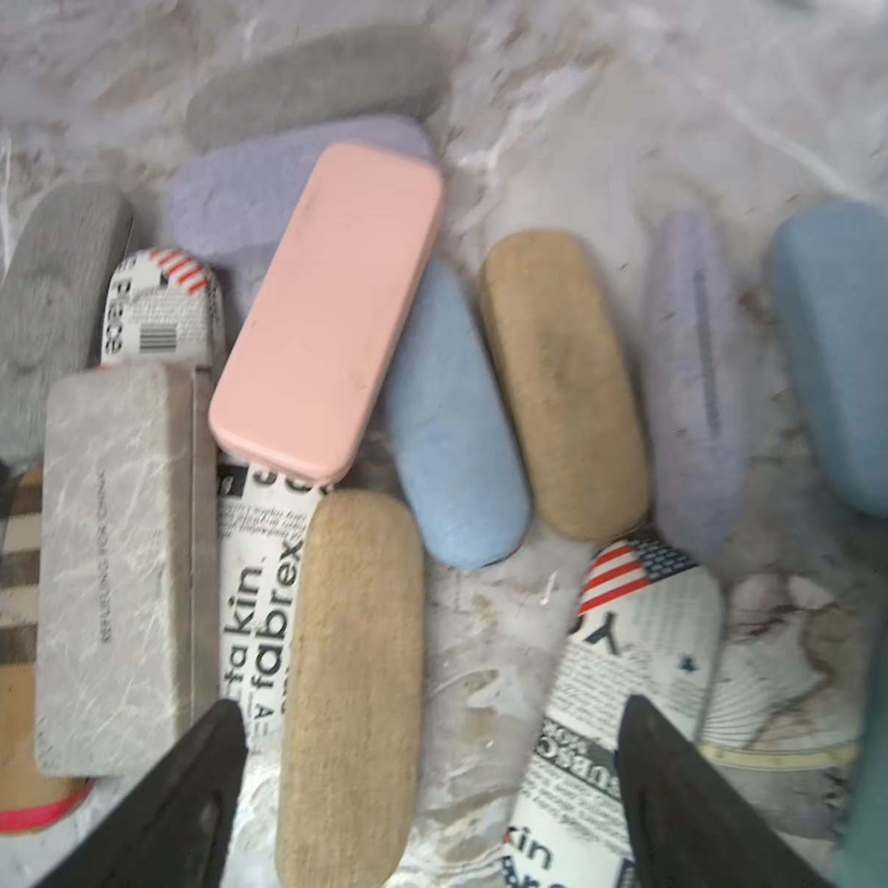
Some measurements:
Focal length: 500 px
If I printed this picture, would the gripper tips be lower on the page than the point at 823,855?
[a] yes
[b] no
b
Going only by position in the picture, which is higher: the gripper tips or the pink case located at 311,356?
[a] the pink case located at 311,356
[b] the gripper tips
a
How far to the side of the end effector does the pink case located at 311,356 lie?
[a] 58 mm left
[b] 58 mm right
a
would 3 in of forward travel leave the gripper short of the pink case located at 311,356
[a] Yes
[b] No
a
